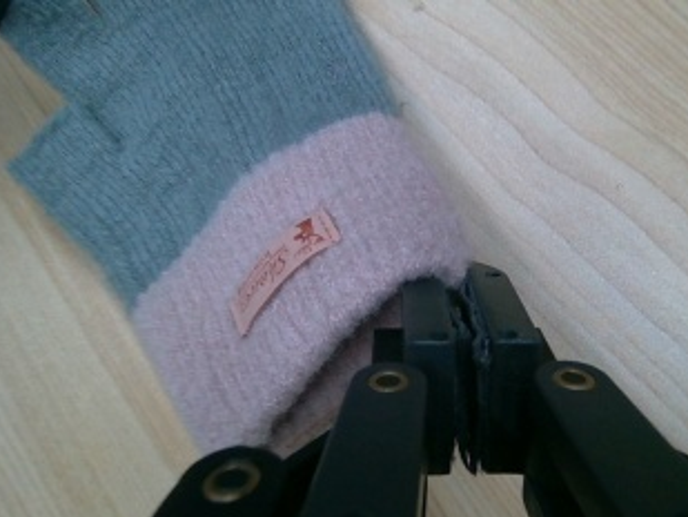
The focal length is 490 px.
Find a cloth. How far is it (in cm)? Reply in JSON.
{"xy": [223, 130], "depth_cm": 15.2}
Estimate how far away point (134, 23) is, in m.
0.164
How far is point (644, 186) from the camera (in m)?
0.149
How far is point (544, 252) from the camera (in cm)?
14.6
